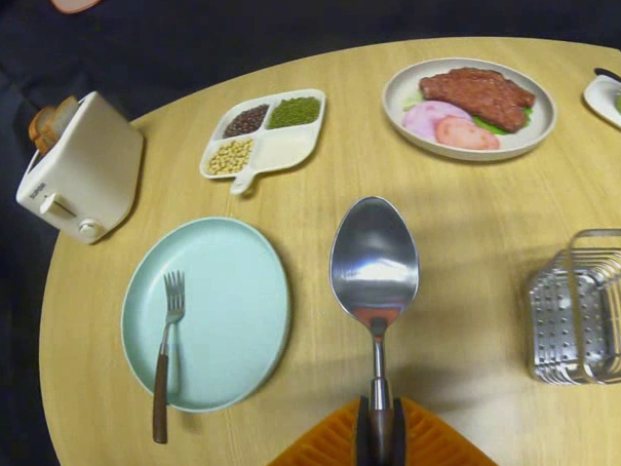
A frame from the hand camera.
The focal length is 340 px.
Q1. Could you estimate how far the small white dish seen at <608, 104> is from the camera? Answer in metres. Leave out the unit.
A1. 0.291

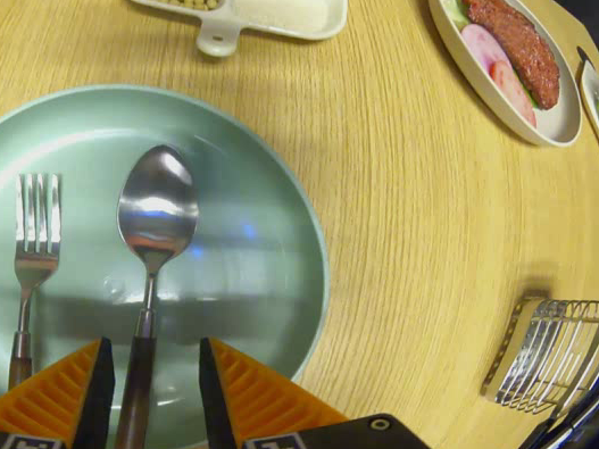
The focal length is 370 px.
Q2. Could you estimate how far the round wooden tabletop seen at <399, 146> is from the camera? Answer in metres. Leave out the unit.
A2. 0.237

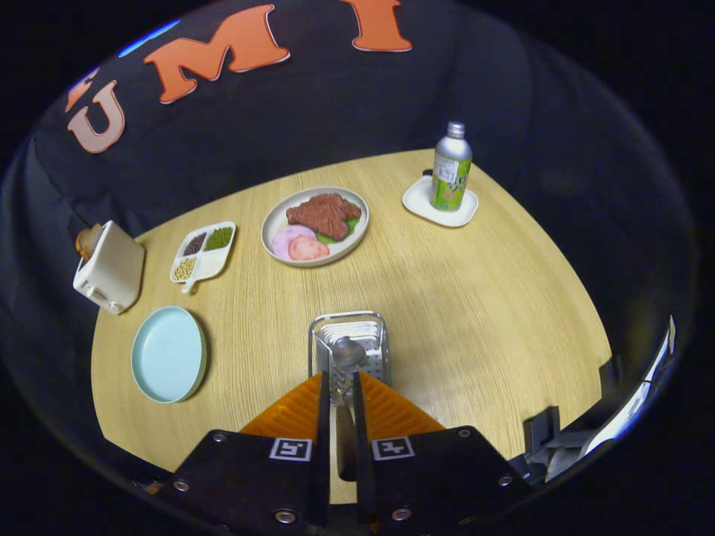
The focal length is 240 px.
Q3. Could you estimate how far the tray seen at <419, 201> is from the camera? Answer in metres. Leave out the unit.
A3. 0.458

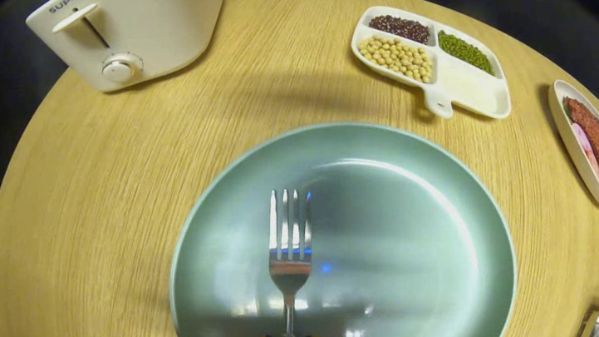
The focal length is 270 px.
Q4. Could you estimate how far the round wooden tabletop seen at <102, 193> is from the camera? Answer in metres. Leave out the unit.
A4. 0.189

